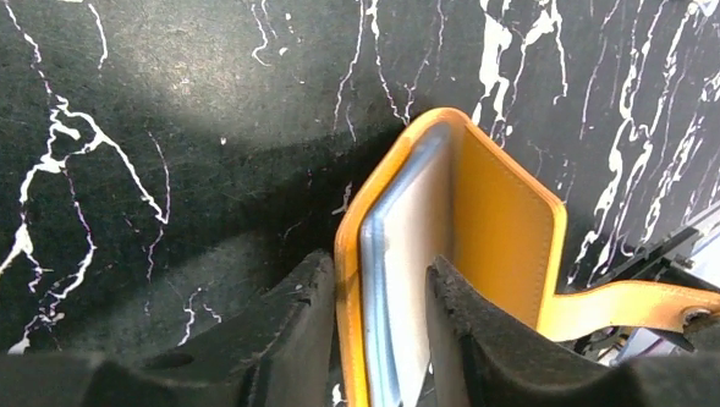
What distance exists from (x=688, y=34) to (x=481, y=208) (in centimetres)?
24.5

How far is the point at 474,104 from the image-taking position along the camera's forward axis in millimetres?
209

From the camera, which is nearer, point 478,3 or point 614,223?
point 478,3

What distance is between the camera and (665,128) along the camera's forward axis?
0.357m

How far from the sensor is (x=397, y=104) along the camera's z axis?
182mm

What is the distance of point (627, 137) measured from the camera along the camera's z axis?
0.321 metres

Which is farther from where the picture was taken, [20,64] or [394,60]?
[394,60]

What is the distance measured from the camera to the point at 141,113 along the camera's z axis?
12.8 centimetres

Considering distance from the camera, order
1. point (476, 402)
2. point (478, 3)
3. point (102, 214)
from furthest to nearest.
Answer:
point (478, 3)
point (102, 214)
point (476, 402)

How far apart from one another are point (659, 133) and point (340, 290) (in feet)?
0.988

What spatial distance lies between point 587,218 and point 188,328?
0.260 m

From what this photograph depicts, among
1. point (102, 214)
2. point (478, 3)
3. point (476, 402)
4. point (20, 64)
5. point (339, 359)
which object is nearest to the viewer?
point (476, 402)

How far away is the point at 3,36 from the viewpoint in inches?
4.15

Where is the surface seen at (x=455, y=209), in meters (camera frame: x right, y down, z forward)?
(0.035, 0.002, 0.192)

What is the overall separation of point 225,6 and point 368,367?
0.113 m

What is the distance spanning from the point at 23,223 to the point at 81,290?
0.078 ft

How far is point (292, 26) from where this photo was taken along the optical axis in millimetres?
144

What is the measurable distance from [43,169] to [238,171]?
0.160 ft

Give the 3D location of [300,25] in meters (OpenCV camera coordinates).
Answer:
(-0.016, -0.049, 0.146)

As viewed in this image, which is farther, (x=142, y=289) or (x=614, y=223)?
(x=614, y=223)

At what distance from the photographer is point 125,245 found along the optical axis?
140 millimetres

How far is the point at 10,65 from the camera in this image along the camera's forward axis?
10.8 centimetres

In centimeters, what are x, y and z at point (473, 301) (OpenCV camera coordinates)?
(2.2, 1.9, 10.1)
